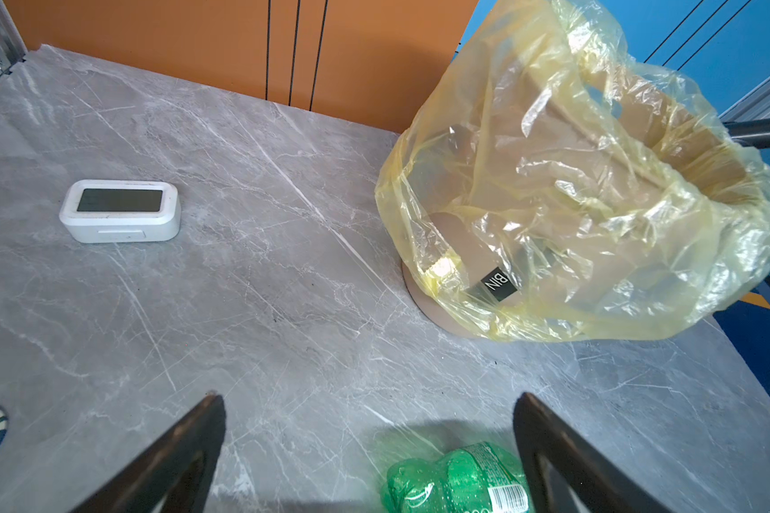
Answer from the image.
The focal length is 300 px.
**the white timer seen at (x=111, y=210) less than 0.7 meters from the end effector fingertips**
Yes

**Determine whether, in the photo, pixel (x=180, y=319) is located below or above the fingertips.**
Above

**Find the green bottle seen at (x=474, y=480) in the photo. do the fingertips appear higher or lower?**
Higher

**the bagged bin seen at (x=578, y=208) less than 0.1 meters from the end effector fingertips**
No

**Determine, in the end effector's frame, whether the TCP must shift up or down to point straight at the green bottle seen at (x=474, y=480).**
Down

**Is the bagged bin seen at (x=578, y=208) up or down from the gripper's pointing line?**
Up

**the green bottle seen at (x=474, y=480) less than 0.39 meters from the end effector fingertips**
Yes

